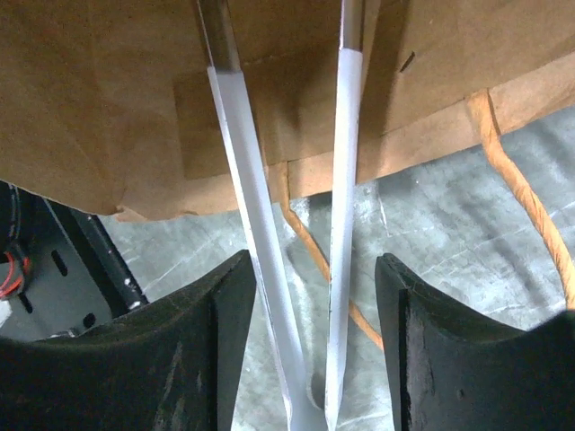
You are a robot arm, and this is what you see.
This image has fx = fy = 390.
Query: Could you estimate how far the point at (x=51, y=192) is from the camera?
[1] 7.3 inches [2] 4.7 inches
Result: [2]
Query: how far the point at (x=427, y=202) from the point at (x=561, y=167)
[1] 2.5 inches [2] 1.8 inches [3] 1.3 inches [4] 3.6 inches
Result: [2]
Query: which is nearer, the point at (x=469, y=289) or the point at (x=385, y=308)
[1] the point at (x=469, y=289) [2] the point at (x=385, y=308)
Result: [2]
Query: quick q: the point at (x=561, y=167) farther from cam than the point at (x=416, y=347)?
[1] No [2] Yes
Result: [2]
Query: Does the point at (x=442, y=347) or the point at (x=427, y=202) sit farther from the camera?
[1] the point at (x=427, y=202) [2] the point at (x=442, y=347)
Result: [1]
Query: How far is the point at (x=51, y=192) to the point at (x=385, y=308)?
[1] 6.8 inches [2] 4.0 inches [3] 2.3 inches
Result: [2]
